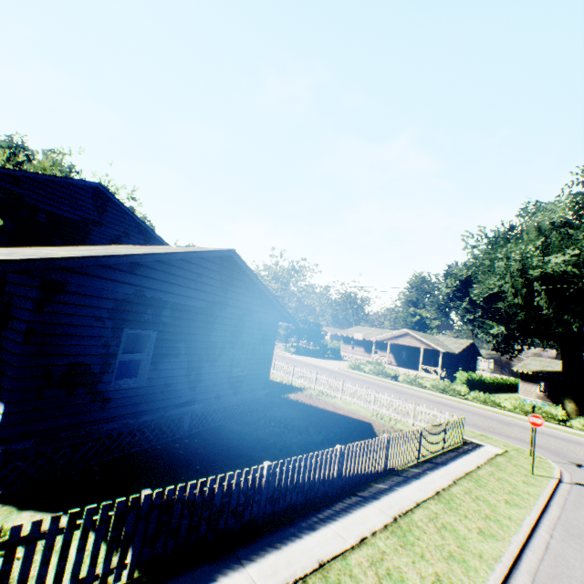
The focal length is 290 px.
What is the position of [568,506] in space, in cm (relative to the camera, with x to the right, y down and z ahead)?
(907, 704, 956)

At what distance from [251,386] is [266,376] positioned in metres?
1.27

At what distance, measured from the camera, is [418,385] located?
31.8 m

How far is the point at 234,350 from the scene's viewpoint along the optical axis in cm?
1199

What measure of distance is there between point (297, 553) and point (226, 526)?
1.43m

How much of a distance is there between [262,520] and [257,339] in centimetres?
776

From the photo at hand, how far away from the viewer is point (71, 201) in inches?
595

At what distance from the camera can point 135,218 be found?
1764 centimetres

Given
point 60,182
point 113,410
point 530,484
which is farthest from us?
point 60,182

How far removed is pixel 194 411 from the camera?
10.5 meters

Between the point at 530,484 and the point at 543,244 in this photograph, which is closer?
the point at 530,484

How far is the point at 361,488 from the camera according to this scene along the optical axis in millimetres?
8289

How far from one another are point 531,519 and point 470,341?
4191 cm

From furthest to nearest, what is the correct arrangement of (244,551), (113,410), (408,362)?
(408,362)
(113,410)
(244,551)

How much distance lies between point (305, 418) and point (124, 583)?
10594 millimetres

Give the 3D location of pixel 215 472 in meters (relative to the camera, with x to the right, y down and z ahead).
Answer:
(-2.11, 4.98, 8.07)

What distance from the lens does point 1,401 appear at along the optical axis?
589 centimetres

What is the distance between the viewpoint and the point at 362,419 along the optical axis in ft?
52.1

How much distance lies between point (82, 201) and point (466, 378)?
41314mm

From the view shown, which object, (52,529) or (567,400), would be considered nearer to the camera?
(52,529)

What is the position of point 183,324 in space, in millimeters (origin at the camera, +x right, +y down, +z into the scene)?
(-3544, 1062, 9570)

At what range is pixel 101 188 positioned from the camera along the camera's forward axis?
52.0ft

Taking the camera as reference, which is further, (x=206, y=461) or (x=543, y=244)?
(x=543, y=244)
